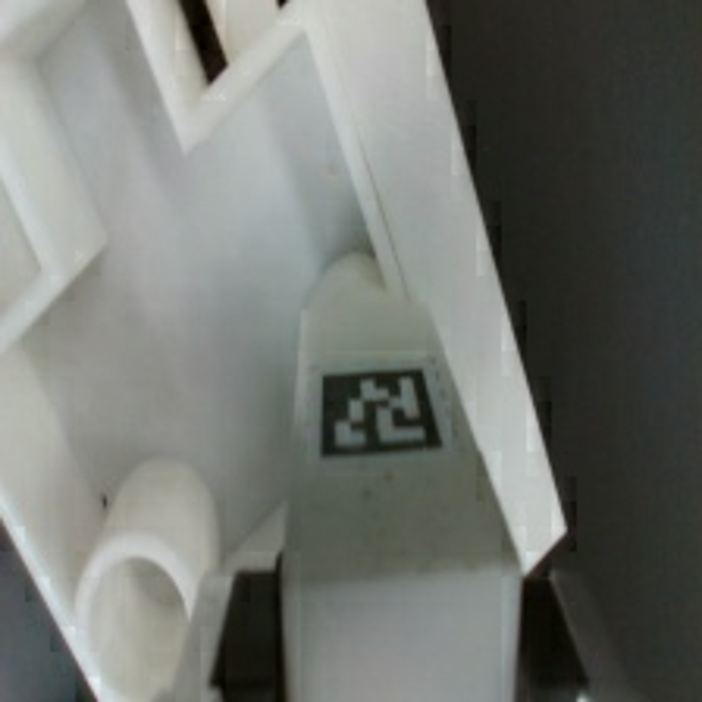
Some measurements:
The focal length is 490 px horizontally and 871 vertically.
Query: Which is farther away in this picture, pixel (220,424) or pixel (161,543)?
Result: Pixel (220,424) is further.
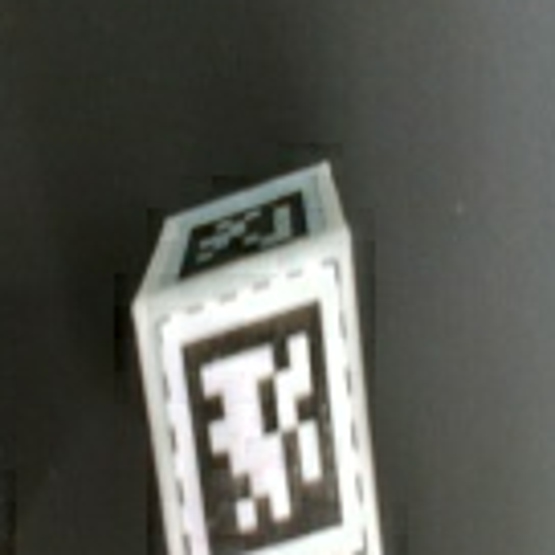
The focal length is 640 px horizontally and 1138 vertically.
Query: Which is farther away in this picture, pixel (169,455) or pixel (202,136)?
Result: Pixel (202,136) is further.
